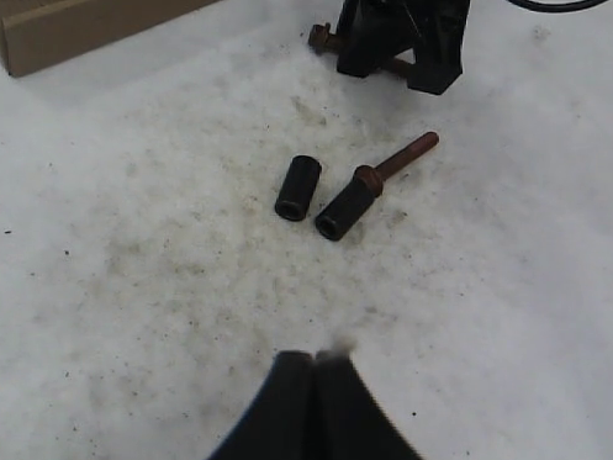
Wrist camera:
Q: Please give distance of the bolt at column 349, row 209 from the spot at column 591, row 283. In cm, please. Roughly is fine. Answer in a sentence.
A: The bolt at column 349, row 209 and the spot at column 591, row 283 are 16 centimeters apart.
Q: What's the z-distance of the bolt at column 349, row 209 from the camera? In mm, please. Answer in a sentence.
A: Relative to the camera, the bolt at column 349, row 209 sits at a depth of 328 millimeters.
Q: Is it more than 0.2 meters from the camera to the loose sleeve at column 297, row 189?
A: yep
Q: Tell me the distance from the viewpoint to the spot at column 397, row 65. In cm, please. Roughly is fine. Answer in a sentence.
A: The spot at column 397, row 65 appears at a camera distance of 40 centimeters.
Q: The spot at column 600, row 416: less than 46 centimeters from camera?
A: yep
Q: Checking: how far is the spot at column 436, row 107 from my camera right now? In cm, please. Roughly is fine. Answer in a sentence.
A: The camera is separated from the spot at column 436, row 107 by 40 centimeters.
